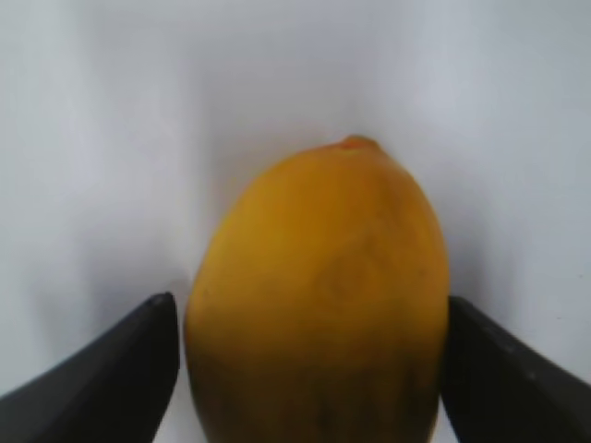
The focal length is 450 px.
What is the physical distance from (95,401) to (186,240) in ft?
0.199

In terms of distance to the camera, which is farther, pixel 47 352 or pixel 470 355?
pixel 47 352

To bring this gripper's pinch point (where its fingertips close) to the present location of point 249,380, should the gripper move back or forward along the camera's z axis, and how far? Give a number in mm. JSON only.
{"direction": "back", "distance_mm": 31}

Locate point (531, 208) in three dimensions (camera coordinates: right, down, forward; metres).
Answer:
(0.071, 0.000, 0.138)

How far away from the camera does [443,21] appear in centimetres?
12.2

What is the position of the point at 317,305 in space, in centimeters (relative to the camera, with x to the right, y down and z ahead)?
(0.4, 1.9, 8.7)

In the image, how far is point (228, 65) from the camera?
0.121 meters

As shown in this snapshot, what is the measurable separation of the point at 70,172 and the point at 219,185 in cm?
4.0

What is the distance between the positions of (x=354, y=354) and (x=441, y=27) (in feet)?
0.291

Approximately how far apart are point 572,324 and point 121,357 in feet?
0.462

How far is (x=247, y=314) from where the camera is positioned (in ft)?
0.294

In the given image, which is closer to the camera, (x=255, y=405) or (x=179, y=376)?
(x=255, y=405)

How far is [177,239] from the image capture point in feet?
0.437

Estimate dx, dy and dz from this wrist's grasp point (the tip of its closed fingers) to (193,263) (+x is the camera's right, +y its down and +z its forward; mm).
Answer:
(-34, -16, 16)

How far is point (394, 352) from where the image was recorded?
0.294 ft

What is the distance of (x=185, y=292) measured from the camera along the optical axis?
0.138m

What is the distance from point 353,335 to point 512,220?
0.078 meters

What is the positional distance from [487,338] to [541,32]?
0.085 meters

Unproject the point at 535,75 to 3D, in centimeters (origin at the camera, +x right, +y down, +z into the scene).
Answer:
(6.6, -3.7, 12.7)

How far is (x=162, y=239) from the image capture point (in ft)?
0.436

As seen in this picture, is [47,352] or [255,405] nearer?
[255,405]

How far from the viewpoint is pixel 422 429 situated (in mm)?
99

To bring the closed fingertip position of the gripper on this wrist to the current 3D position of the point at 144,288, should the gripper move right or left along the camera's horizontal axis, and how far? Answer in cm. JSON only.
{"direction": "left", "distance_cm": 4.8}

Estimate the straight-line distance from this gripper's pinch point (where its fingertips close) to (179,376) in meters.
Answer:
0.051

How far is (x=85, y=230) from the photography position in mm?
130
